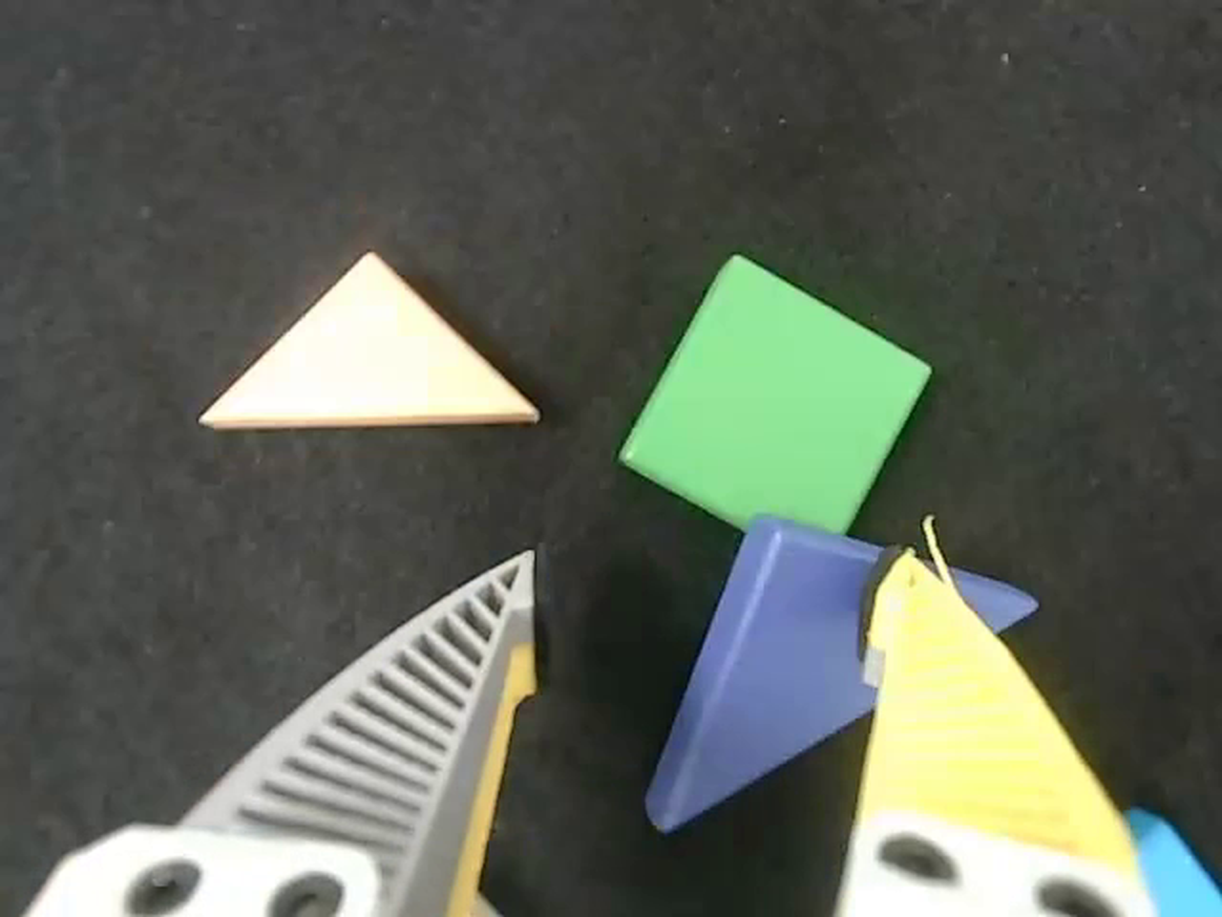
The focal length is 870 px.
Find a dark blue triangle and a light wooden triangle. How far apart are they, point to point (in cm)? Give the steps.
Dark blue triangle: pixel (762, 677), depth ≈ 12.1 cm
Light wooden triangle: pixel (369, 362), depth ≈ 12.7 cm
Offset across the image ≈ 7.2 cm
Depth offset = 12.7 − 12.1 = 0.6 cm
Distance = √(offset across the image² + depth offset²) = √(7.2² + 0.6²) = 7.2 cm
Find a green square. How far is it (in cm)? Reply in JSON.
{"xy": [778, 396], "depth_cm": 12.5}
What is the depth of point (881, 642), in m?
0.11
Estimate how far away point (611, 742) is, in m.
0.13
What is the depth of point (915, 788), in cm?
8.4
